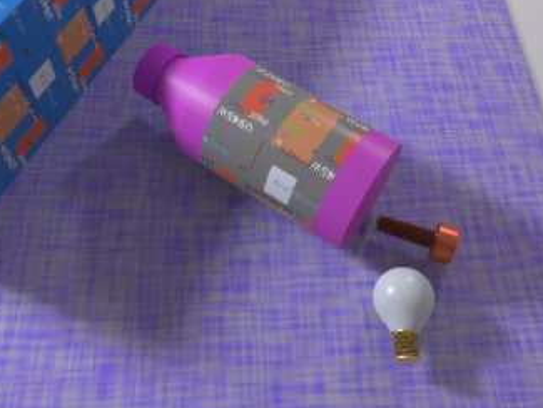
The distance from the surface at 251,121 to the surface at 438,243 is 4 inches.
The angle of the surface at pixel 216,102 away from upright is 63°.
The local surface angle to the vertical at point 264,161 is 39°.
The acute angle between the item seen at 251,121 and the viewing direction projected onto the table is 60°.
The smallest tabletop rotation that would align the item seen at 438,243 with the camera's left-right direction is 19°.
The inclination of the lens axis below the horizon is 63°.
